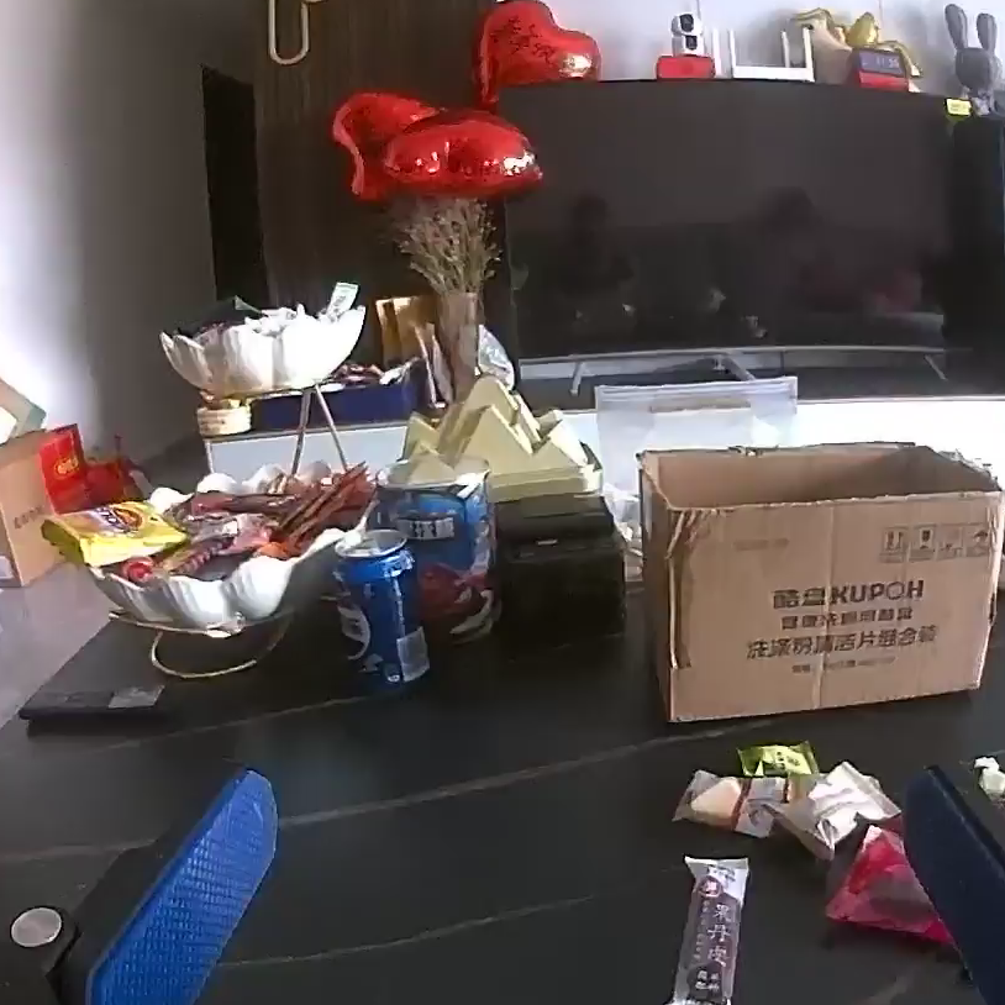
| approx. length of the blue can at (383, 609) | 119 mm |
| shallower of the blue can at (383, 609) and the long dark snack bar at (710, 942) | the long dark snack bar |
